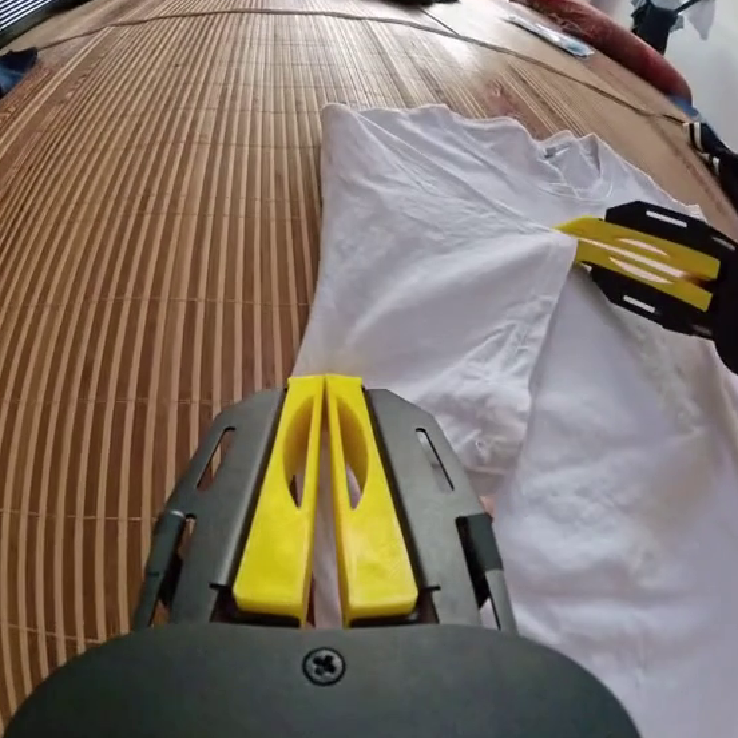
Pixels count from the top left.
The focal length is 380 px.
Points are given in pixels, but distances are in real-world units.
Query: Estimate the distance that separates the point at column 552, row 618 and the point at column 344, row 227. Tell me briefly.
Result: approx 0.528 m
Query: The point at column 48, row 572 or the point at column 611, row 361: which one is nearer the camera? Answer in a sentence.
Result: The point at column 48, row 572 sits closer.
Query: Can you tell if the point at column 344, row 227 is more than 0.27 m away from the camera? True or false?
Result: true
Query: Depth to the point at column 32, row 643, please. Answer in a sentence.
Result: I'd say 0.194 m.
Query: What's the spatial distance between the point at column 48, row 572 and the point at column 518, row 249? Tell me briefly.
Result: ~0.710 m
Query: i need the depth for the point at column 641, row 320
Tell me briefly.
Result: Approximately 0.564 m.
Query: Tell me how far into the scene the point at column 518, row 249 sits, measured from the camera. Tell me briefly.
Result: Around 0.539 m.
